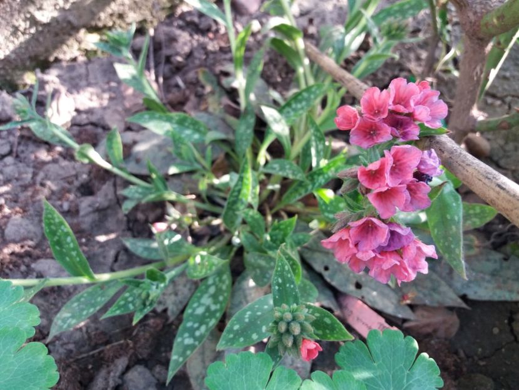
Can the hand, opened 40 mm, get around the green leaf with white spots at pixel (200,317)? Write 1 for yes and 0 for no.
1

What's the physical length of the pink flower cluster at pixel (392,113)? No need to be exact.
49 mm

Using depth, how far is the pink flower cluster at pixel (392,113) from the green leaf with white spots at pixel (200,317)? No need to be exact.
178 mm

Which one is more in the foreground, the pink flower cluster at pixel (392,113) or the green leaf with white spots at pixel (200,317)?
the pink flower cluster

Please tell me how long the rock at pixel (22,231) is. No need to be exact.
25 mm

